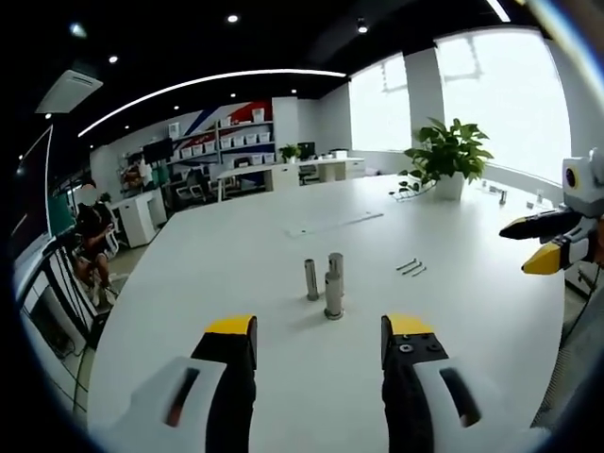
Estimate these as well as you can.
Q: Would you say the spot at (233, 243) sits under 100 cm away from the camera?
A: Yep
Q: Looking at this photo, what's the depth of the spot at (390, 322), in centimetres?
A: I'd estimate 9.5 cm.
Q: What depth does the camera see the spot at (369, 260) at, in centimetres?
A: Somewhere near 36.4 cm.
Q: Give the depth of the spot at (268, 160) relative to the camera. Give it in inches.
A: Roughly 202.0 in.
